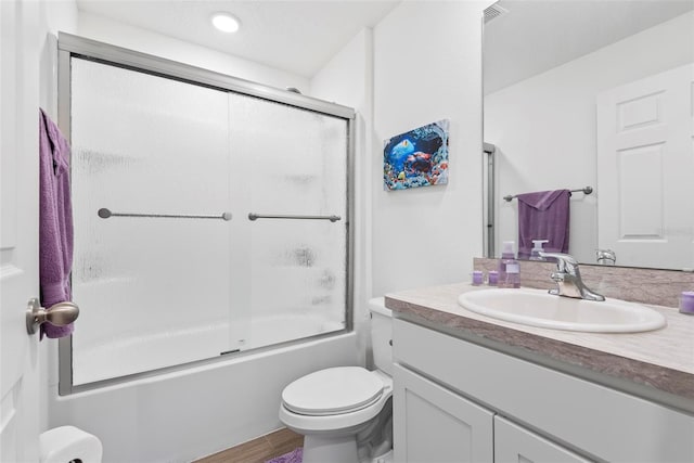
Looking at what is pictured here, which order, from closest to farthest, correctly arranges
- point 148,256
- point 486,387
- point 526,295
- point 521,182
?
point 486,387, point 526,295, point 521,182, point 148,256

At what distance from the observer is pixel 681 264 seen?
87 cm

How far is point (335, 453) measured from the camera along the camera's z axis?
1.25 meters

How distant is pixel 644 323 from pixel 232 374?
1536 mm

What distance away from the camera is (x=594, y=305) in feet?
2.90

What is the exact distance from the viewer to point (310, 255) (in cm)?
191

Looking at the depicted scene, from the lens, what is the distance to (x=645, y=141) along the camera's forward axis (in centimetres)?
93

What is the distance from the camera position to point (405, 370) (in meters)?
0.96

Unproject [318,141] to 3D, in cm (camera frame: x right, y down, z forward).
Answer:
(-17, -55, 193)

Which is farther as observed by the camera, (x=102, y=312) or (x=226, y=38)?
(x=226, y=38)

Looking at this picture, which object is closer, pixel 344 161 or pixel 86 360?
pixel 86 360

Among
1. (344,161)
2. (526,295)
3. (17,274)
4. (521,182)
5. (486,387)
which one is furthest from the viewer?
(344,161)

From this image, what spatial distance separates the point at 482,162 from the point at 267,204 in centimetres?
111

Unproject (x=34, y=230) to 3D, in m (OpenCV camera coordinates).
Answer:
(-0.57, 0.00, 0.57)

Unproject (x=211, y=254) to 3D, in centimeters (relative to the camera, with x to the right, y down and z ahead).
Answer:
(-69, 12, 162)

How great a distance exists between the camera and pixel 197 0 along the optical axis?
1703 millimetres

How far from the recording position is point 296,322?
5.99 ft

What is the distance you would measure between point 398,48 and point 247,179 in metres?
1.10

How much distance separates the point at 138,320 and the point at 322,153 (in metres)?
1.29

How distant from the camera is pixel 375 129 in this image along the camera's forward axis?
1923 millimetres

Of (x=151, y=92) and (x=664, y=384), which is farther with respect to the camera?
(x=151, y=92)

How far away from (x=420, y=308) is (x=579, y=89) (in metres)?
0.92

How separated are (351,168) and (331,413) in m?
1.36
